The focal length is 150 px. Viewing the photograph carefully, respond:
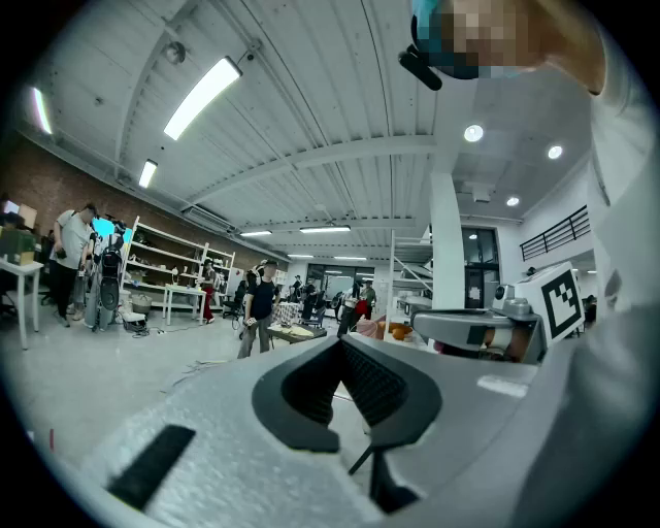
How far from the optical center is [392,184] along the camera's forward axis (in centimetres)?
220.0

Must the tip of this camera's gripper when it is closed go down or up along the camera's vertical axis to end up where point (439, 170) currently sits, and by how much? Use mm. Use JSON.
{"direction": "up", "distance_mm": 1072}

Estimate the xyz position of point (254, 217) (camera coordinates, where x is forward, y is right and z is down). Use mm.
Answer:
(3956, -2270, -1206)

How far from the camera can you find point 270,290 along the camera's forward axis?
197.9 centimetres

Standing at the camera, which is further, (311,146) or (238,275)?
(238,275)

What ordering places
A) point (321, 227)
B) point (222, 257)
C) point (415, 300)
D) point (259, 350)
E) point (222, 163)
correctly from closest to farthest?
point (415, 300)
point (222, 163)
point (259, 350)
point (321, 227)
point (222, 257)

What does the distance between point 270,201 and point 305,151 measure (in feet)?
5.525

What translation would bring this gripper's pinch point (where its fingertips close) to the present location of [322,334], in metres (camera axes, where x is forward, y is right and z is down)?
(1.810, -0.189, 0.917)

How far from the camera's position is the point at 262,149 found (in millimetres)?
1741

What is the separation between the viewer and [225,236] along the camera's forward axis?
15.209 ft

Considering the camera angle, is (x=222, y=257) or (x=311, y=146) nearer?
(x=311, y=146)

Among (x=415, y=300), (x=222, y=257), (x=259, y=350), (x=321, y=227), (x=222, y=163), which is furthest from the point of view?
(x=222, y=257)

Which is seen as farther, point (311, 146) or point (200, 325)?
point (200, 325)

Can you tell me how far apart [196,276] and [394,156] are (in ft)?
16.925

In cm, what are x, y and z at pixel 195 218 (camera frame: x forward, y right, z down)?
(353.6, -407.2, -123.0)

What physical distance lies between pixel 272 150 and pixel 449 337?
243.0cm

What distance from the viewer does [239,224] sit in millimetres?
4516

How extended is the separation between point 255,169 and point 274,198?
922 millimetres

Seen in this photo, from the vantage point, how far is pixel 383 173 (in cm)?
203.0

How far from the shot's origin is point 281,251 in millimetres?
5252

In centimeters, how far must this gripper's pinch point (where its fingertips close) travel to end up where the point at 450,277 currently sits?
157.3

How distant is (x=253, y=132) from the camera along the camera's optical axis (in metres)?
1.466

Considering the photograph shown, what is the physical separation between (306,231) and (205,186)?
8.081ft

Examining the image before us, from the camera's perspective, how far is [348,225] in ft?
10.515

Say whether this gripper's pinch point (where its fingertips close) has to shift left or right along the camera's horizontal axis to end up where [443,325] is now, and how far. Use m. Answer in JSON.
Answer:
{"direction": "right", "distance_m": 0.095}

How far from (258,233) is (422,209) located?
4.003 meters

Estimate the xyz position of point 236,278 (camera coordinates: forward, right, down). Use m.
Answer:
(4.752, -3.369, 0.627)
